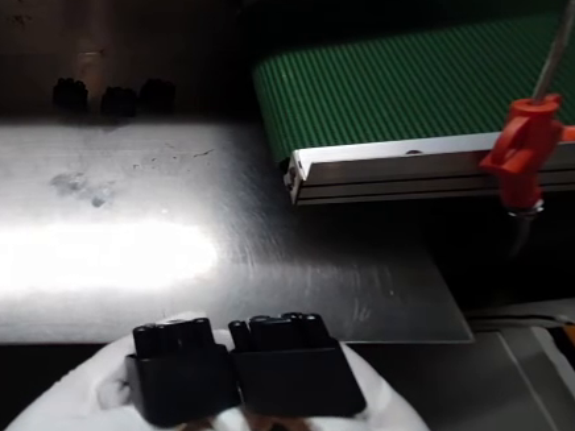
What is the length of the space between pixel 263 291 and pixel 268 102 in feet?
0.902

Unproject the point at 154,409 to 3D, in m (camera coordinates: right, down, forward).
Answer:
(-0.060, 0.116, 0.206)

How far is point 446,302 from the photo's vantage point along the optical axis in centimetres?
60.5

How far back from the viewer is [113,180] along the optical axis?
511 millimetres

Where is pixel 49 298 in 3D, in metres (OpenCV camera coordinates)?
(-0.243, 0.127, 0.424)

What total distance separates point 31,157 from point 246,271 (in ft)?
1.089

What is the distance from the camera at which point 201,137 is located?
585 millimetres

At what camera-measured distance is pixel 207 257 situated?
51.0cm

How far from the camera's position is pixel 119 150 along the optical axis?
532 mm

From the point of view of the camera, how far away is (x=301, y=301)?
527 mm

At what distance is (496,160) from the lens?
332 mm

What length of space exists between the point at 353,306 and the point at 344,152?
0.800 feet

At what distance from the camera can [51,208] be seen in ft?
1.535

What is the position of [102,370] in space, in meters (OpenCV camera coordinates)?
(-0.090, 0.104, 0.214)

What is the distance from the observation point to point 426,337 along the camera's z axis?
58.2cm
